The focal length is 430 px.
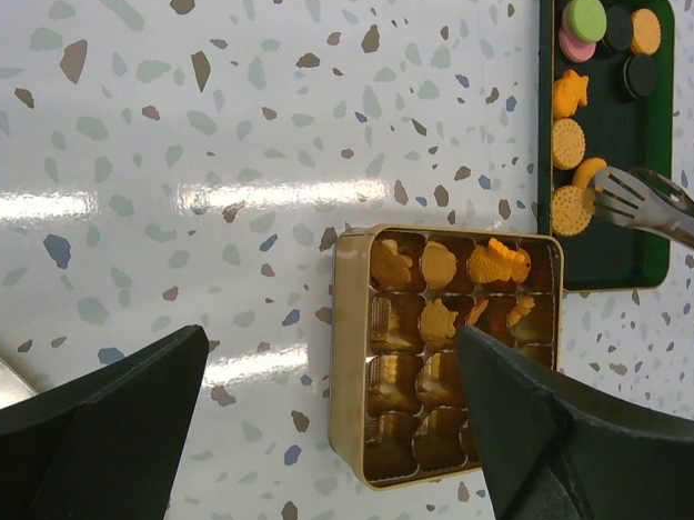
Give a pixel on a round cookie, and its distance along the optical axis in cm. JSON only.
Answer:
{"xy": [571, 210], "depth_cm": 40.5}

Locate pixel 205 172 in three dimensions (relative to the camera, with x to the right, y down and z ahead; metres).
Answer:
(-0.096, -0.059, 0.296)

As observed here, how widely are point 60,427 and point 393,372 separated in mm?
286

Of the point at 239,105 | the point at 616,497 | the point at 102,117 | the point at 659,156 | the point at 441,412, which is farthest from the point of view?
the point at 659,156

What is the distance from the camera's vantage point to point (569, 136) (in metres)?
0.409

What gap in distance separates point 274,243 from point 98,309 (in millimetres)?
121

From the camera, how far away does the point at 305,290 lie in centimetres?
32.6

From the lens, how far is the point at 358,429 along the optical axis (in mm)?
285

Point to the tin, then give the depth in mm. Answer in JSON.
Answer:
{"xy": [349, 359], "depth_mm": 302}

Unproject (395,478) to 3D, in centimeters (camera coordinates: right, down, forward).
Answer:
(3.4, 15.1, 29.6)

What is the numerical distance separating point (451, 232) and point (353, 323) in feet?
0.315

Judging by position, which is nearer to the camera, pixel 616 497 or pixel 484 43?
pixel 616 497

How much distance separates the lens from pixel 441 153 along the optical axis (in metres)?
0.371

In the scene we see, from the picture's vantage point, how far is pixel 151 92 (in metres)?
0.282

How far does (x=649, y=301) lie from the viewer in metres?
0.486

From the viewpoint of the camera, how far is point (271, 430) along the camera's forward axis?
1.039 feet

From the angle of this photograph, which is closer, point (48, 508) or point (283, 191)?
point (48, 508)

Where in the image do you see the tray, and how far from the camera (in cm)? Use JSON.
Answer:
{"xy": [619, 242], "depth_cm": 46.1}

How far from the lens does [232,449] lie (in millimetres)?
306

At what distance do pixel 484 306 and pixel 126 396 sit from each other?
30.4 cm
